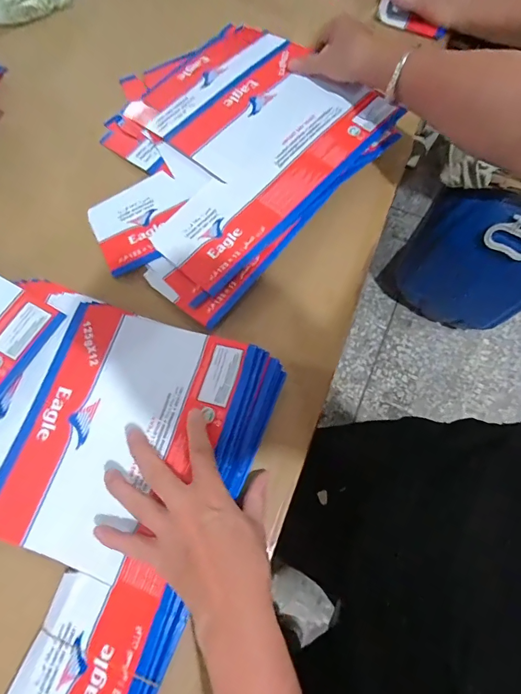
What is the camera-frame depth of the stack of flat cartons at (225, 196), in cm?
50.0
